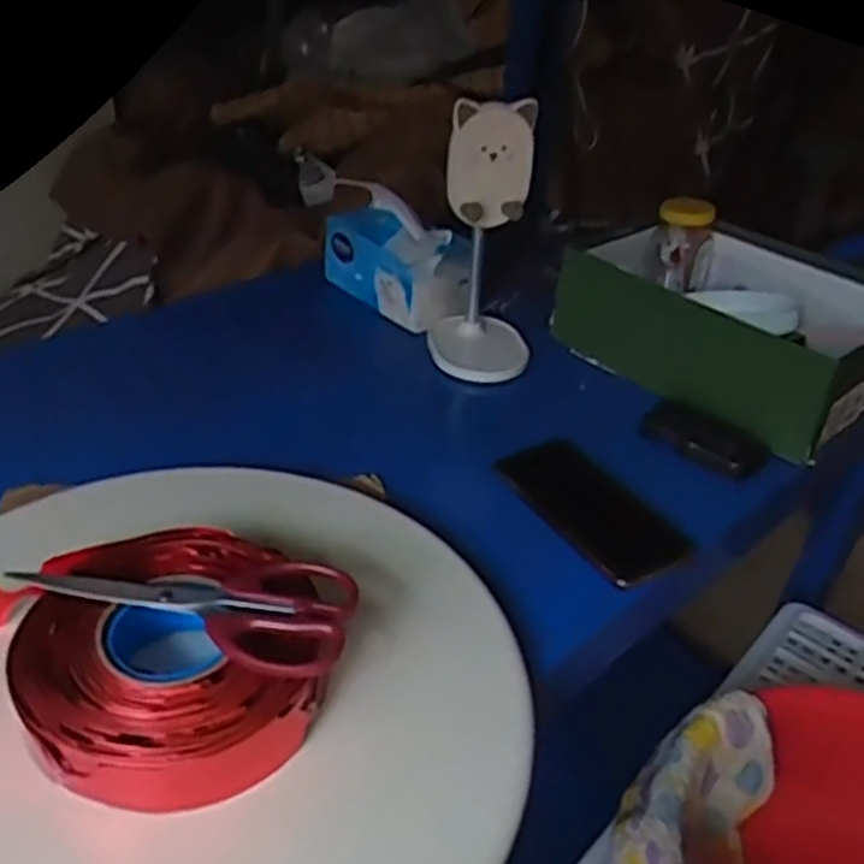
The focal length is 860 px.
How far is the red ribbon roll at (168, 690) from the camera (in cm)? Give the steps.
Edges: (6, 677), (325, 677)
True size: about 18.4 cm
Size in pixels = 325 - 6 = 319 px
Distance = focal length * true size / size in pixels = 860 * 18.4 / 319 = 49.6 cm
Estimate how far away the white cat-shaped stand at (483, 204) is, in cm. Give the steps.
Edges: (487, 101), (476, 383)
True size: about 26.9 cm
Size in pixels = sqrt((487 - 476)^2 + (383 - 101)^2) = 282 px
Distance = focal length * true size / size in pixels = 860 * 26.9 / 282 = 82.0 cm
